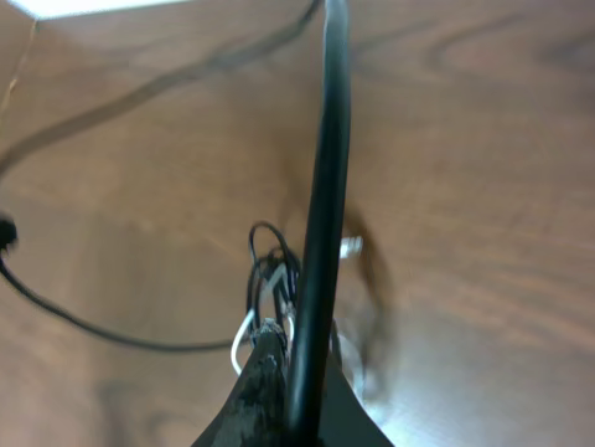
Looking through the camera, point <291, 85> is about 0.473 m away.
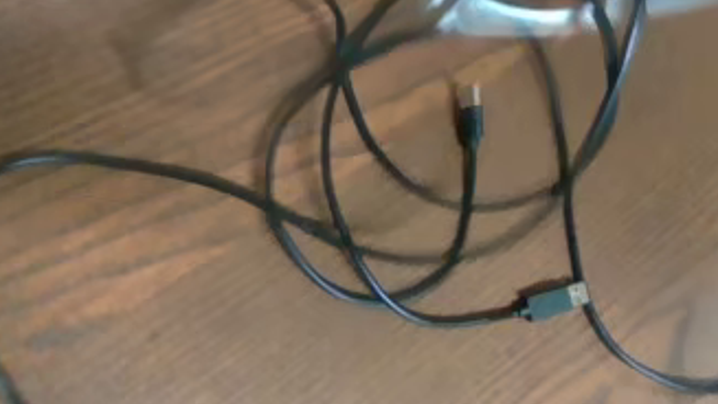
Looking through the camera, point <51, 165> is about 0.328 m away.
